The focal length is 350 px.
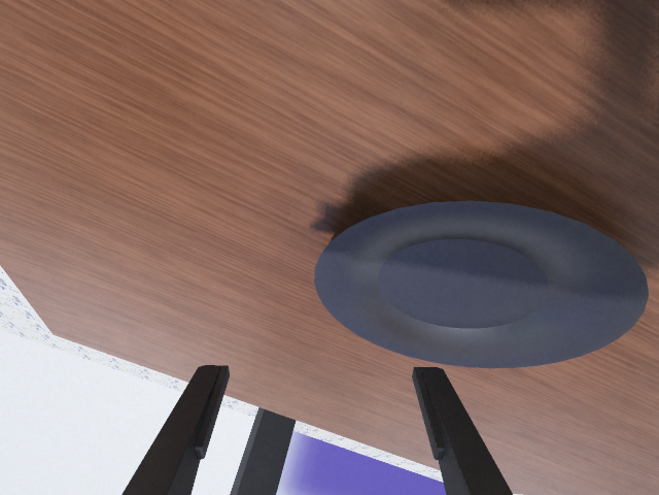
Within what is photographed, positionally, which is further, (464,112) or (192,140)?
(192,140)

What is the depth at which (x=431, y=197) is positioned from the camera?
14.1 centimetres

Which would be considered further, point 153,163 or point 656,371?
point 656,371

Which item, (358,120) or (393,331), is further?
(393,331)

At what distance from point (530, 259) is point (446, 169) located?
0.058 m

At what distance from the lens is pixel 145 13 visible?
0.360 feet

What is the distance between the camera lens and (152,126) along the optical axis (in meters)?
0.146

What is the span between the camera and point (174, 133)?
14.6 cm

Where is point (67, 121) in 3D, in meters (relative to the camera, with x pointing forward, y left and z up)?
(0.155, 0.115, 0.056)

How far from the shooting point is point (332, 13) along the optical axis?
9.8cm

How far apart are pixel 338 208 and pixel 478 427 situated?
12.87 inches

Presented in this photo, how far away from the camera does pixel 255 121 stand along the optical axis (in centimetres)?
13.2

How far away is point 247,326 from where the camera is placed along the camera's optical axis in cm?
29.5

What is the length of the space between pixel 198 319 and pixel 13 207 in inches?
5.88

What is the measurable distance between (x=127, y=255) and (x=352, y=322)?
162 mm

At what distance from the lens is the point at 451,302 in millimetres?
189

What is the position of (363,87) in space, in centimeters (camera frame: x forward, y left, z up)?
(11.2, -1.1, 5.1)

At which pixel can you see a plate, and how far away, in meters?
(481,285), 0.171 meters
